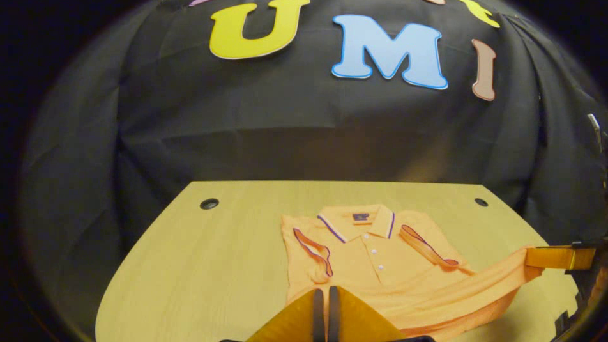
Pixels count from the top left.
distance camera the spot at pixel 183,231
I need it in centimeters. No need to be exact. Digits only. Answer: 44
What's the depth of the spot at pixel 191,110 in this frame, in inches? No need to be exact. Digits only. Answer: 24
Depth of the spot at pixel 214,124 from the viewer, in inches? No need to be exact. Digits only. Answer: 25
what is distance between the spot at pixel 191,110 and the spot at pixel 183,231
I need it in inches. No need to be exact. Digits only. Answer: 18
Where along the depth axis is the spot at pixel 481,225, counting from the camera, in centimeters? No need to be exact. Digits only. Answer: 40
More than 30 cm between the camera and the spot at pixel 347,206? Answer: yes
